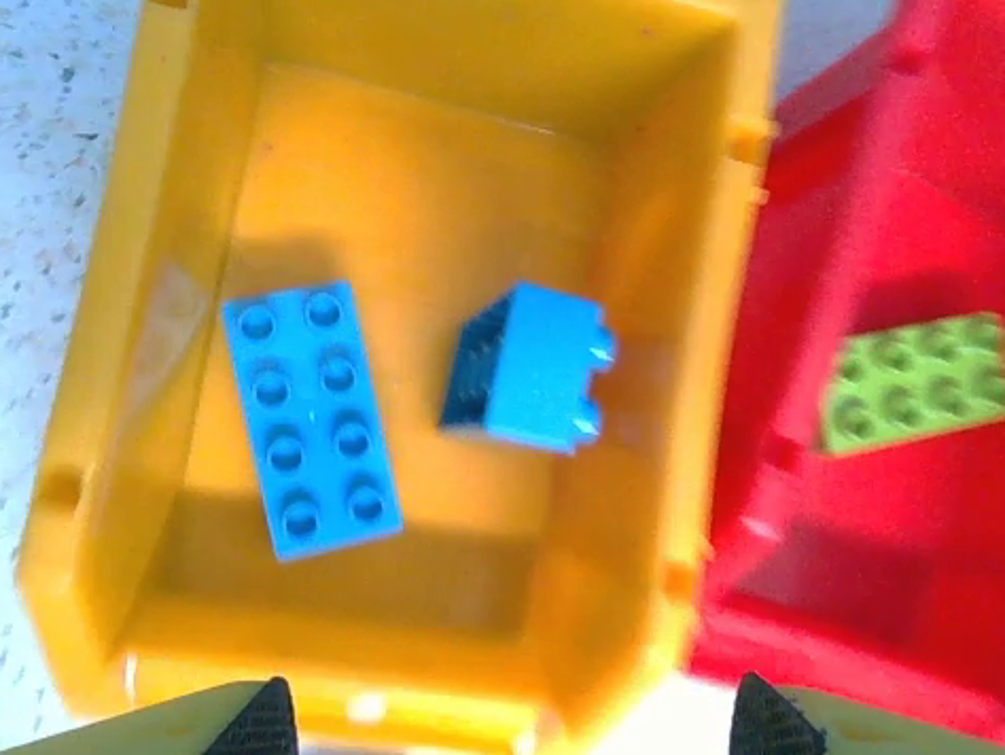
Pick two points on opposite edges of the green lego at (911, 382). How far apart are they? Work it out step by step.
True span ~ 3.3 cm
Edges: (900, 327), (923, 437)
Apparent span = sqrt((923 - 900)**2 + (437 - 327)**2) = 112 px
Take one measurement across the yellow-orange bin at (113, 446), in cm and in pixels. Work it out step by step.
True span ~ 11.9 cm
Edges: (86, 280), (724, 382)
Apparent span = sqrt((724 - 86)**2 + (382 - 280)**2) = 646 px
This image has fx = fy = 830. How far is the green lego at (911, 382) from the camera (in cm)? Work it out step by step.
Depth = focal length * true span / apparent span = 830 * 3.3 / 112 = 24.5 cm
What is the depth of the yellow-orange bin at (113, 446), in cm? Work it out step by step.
Depth = focal length * true span / apparent span = 830 * 11.9 / 646 = 15.3 cm
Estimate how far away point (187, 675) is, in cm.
17.4
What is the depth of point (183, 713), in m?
0.079
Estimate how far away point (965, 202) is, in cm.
26.1
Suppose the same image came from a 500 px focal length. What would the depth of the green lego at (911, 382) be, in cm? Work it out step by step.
Depth = focal length * true span / apparent span = 500 * 3.3 / 112 = 14.7 cm
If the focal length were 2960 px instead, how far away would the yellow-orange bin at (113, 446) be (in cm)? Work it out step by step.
Depth = focal length * true span / apparent span = 2960 * 11.9 / 646 = 54.5 cm
